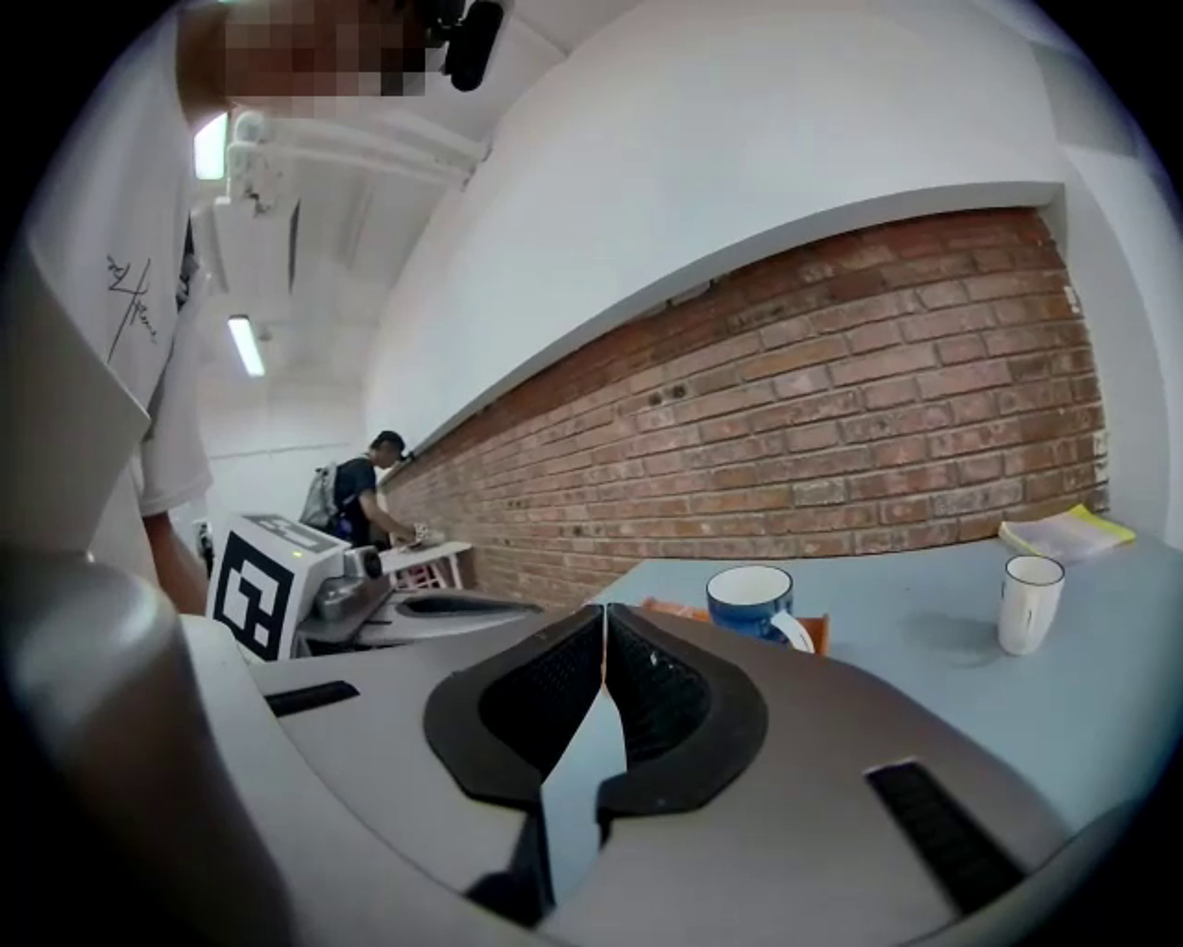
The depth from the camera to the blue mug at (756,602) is 203 mm.
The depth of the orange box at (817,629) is 238 mm.
